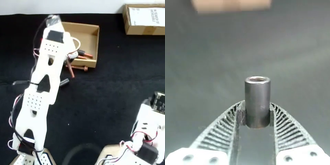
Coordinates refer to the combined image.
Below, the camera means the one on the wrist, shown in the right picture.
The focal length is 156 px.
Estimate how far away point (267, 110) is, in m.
0.12
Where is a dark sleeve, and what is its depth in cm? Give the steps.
Position in the image: (257, 98)
Opposite edges: (257, 76), (257, 127)
Size in the image = 127 - 76 = 51 px
True size ≈ 4.1 cm
Depth = focal length × true size / size in the image = 156 × 4.1 / 51 = 12.5 cm
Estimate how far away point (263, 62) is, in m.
0.31
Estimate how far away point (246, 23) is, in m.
0.37
